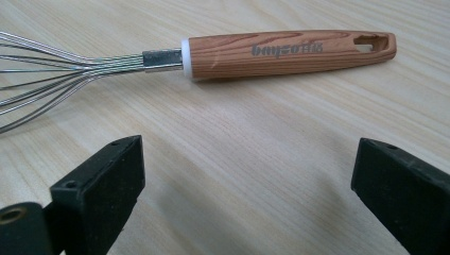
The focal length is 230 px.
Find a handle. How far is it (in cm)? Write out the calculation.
Location: (271, 53)
Edge pixels: (183, 58), (395, 47)
Size in pixels = sqrt((395 - 183)^2 + (58 - 47)^2) = 212 px
Physical size: about 12.1 cm
Depth = focal length * physical size / size in pixels = 230 * 12.1 / 212 = 13.1 cm
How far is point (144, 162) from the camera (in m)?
0.114
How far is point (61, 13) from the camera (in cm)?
16.6
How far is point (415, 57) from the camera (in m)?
0.139
